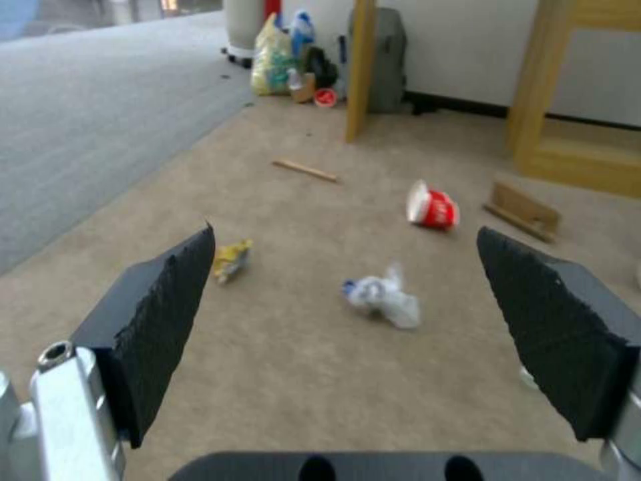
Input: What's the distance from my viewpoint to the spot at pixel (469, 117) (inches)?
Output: 65.6 inches
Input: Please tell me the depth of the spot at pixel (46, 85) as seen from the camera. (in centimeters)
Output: 169.7 centimeters
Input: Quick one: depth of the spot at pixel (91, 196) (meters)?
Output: 0.947 meters
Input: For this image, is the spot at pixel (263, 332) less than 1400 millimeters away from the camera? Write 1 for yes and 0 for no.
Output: 1
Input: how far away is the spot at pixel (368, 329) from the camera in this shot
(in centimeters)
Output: 64.4 centimeters
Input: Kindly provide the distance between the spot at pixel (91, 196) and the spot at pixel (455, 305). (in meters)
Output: 1.026 meters
